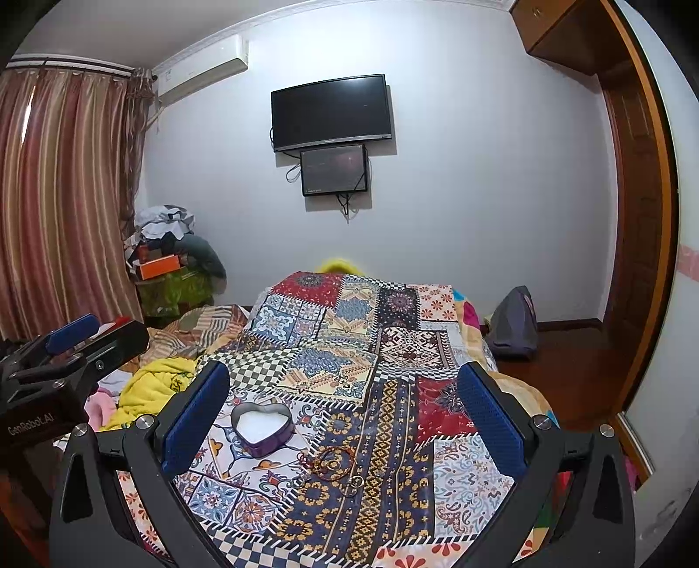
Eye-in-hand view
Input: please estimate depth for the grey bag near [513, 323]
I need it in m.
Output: 1.333
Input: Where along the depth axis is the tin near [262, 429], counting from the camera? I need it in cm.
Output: 36.7
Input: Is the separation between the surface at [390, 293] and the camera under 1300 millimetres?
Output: Yes
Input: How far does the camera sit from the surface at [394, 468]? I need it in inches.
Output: 12.1
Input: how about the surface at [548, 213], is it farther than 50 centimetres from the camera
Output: Yes
